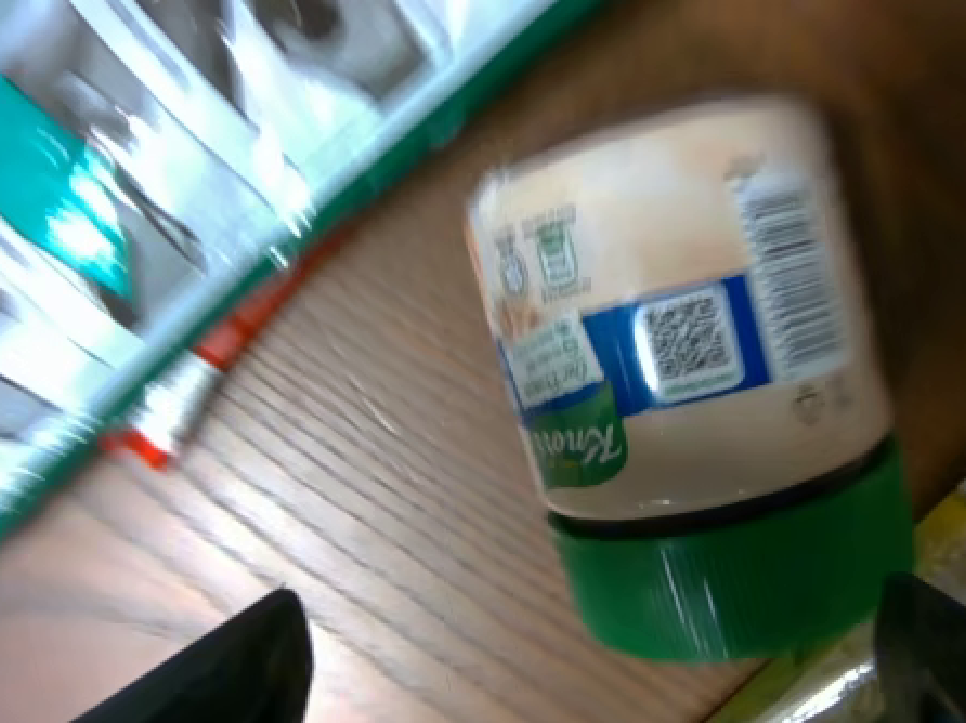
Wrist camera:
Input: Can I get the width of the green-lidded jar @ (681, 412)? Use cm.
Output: About 5.8 cm across.
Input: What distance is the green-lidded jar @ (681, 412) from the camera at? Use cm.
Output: Looks like 10.3 cm.
